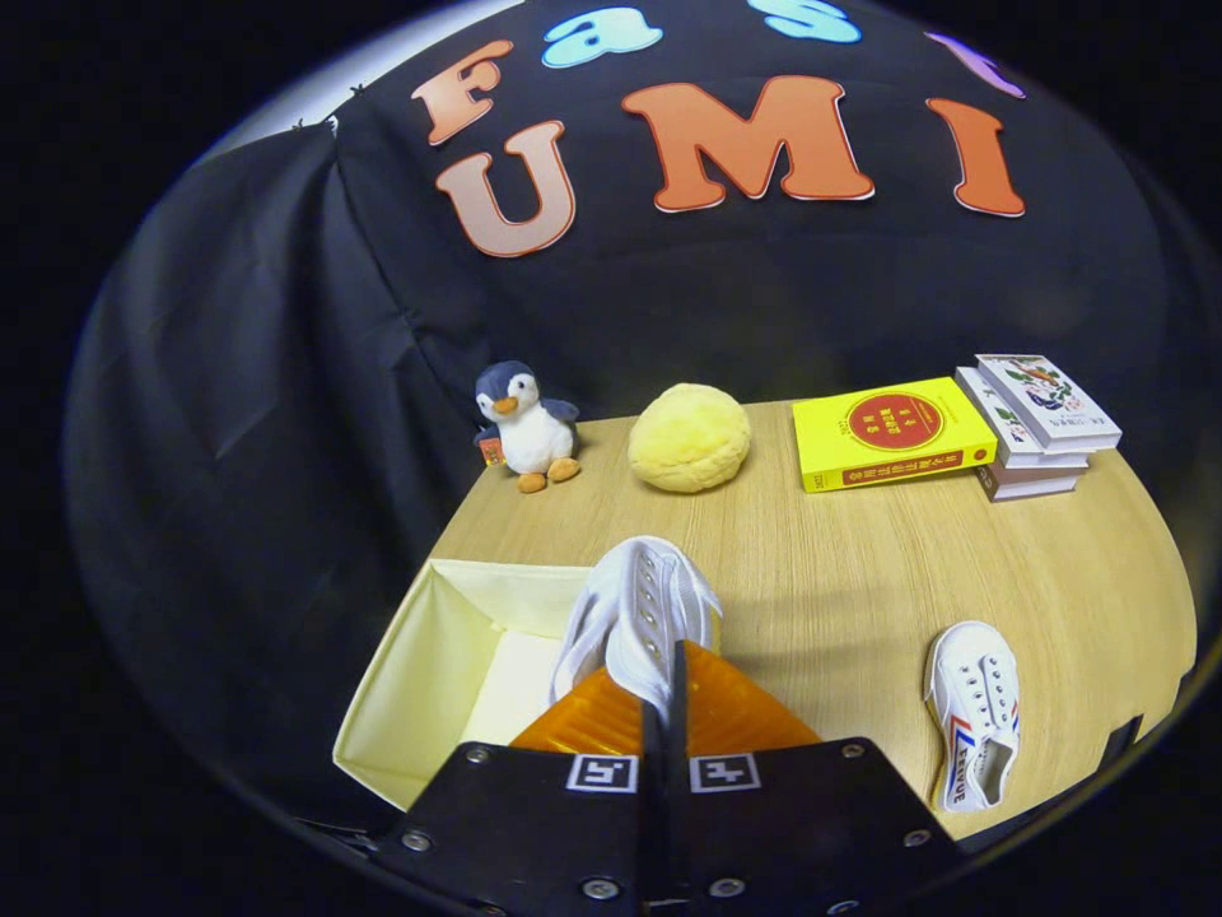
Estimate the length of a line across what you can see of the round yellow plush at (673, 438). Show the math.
Physical size ≈ 15.6 cm
Edge pixels: (629, 438), (751, 438)
Apparent size = 751 - 629 = 122 px
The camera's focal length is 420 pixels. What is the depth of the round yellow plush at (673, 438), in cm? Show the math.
Depth = focal length · physical size / apparent size = 420 · 15.6 / 122 = 53.7 cm
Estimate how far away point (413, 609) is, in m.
0.302
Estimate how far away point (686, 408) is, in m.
0.518
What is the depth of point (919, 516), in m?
0.429
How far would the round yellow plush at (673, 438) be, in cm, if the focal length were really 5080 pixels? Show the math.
Depth = focal length · physical size / apparent size = 5080 · 15.6 / 122 = 649.6 cm
